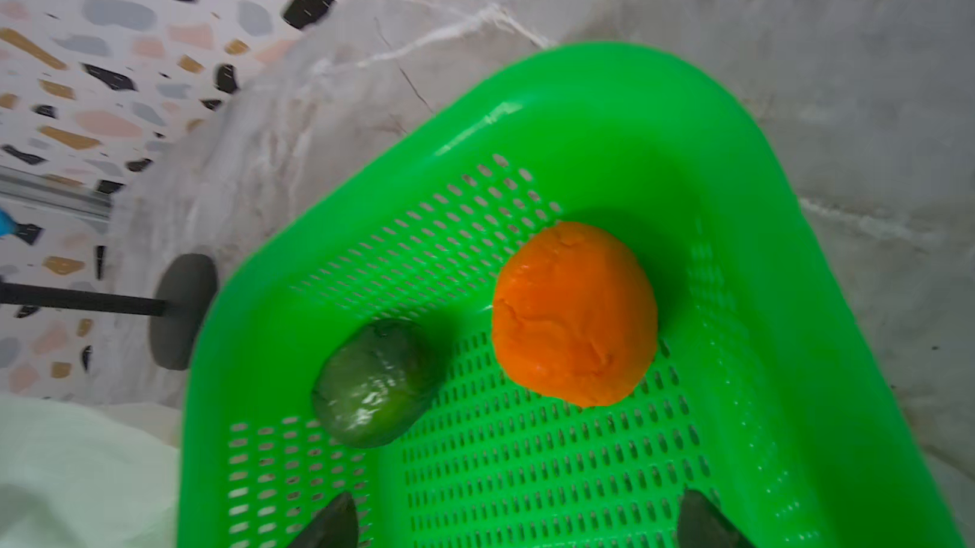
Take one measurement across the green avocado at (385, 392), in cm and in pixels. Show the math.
True span ≈ 5.3 cm
Edge pixels: (342, 344), (413, 423)
Span in the image = √((413 − 342)² + (423 − 344)²) = 106 px
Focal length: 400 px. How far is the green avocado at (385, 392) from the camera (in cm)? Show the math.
Distance from the camera = focal length × true span ÷ span in the image = 400 × 5.3 ÷ 106 = 20.0 cm
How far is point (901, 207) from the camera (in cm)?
15.0
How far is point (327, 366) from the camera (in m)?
0.213
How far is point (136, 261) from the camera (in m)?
0.529
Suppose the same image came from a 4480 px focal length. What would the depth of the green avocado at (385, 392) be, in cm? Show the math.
Distance from the camera = focal length × true span ÷ span in the image = 4480 × 5.3 ÷ 106 = 224.0 cm
